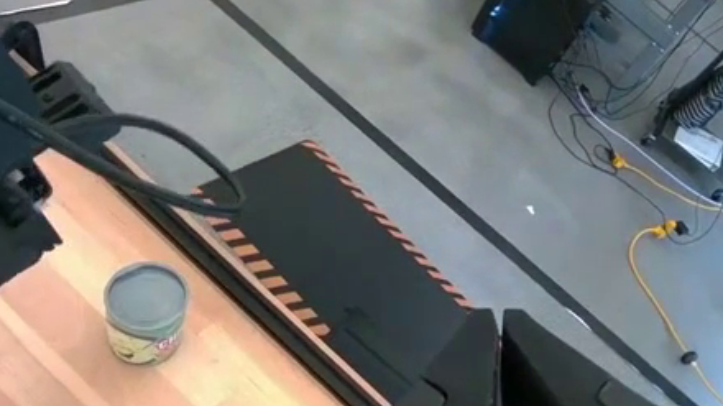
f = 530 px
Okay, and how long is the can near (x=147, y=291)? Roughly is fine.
Around 0.09 metres, longest side.
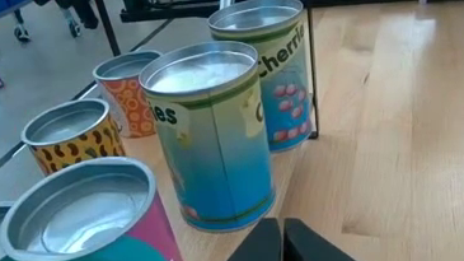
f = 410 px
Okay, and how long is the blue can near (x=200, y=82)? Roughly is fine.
Around 0.12 metres, longest side.
